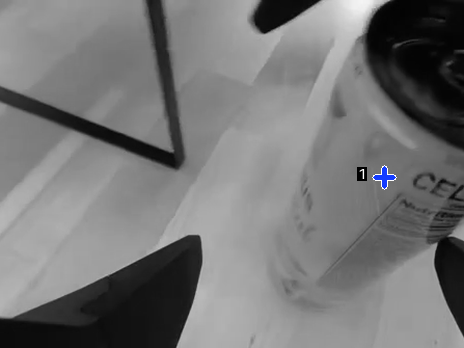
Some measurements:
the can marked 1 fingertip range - 3.2 centimetres
